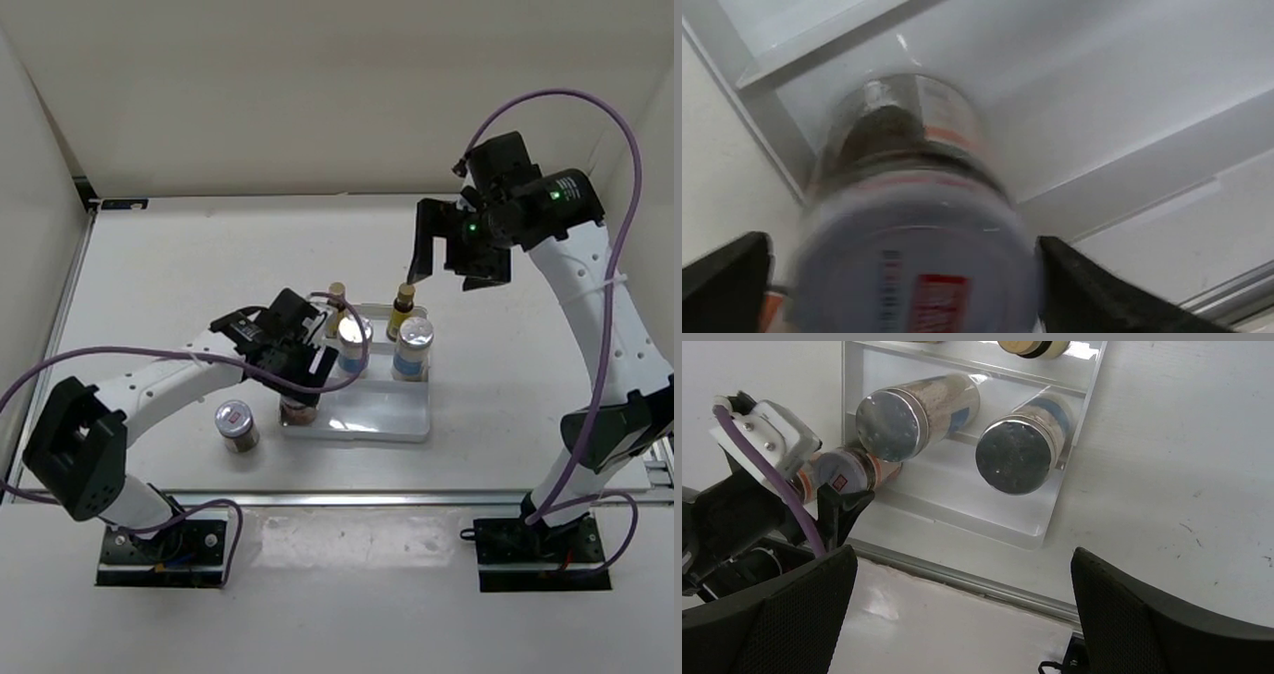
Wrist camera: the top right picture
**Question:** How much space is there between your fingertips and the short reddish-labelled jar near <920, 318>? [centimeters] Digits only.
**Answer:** 3.0

